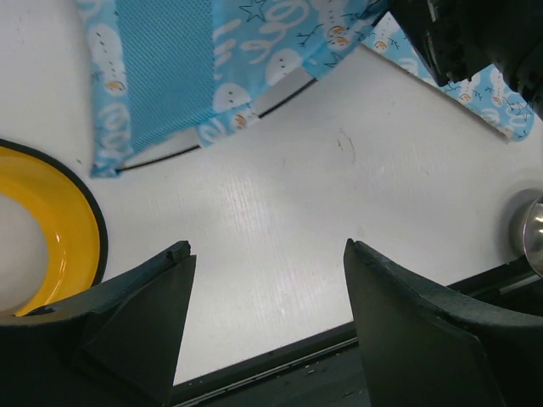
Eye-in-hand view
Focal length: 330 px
**Can you tell if pixel (394, 292) is closer to the camera than pixel (323, 202)?**
yes

**How far off is pixel (375, 54) from whoever took this picture?**
about 437 millimetres

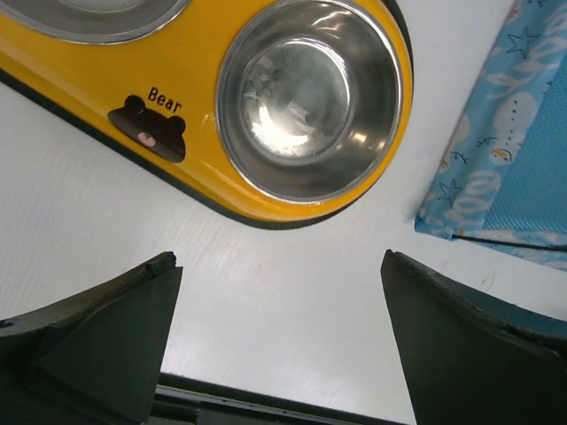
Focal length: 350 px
**Can you tell if pixel (66, 118) is closer to the camera than pixel (309, 367)?**
yes

**How far off is pixel (155, 300) from whoever took this picture?**
about 119 millimetres

